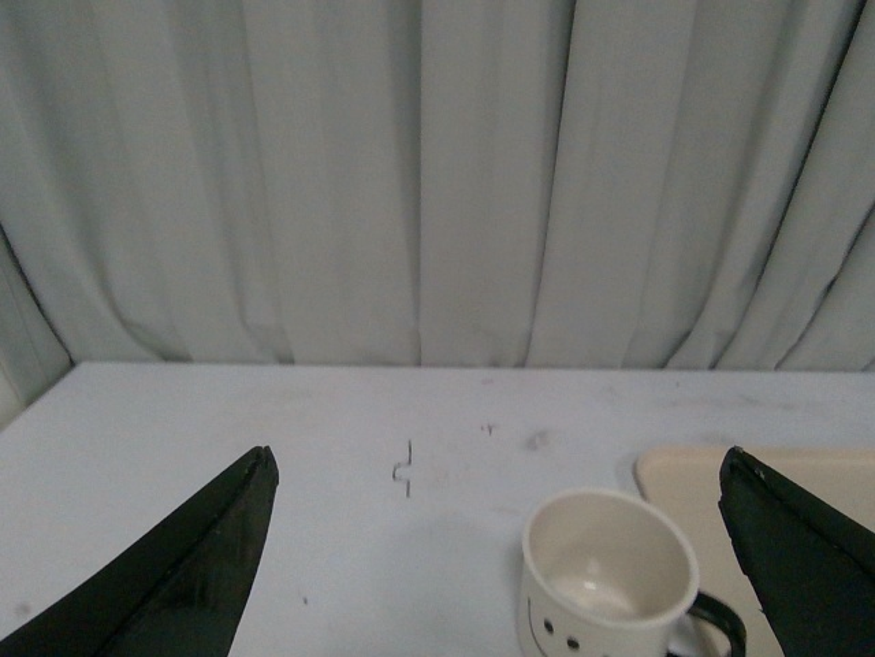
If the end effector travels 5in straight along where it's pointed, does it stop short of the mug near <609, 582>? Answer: yep
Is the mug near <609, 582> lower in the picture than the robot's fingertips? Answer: yep
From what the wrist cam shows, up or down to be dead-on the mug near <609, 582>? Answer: down
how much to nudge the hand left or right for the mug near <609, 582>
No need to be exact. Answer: 4in right
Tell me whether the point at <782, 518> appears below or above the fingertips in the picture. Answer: below
